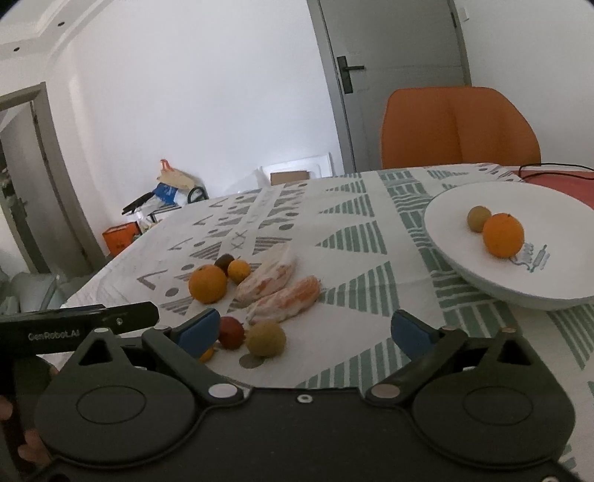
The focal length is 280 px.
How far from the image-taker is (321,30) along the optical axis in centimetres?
125.6

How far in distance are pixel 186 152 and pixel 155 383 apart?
2064mm

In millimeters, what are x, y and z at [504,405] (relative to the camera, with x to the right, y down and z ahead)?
(44, 36, 42)

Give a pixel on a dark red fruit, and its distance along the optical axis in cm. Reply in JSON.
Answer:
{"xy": [231, 332], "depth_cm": 19.4}

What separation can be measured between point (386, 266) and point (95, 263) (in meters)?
3.03

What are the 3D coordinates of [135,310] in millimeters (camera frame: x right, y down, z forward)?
(-120, 46, 164)

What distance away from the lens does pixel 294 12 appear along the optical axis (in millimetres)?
1224

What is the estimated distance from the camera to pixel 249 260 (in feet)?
1.02

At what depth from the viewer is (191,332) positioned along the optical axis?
10.3cm

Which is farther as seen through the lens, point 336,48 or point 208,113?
point 208,113

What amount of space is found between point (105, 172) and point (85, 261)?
3.239ft

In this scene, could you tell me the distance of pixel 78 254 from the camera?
6.987ft

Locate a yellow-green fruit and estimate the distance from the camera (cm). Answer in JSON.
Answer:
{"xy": [266, 337], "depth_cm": 17.9}

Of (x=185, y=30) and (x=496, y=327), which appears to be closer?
(x=496, y=327)

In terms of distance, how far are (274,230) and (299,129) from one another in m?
1.46

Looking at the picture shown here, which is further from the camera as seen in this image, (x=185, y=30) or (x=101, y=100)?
(x=101, y=100)

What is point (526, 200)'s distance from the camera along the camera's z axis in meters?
0.24

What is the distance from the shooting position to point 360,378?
0.505ft

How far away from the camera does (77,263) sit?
2122 mm
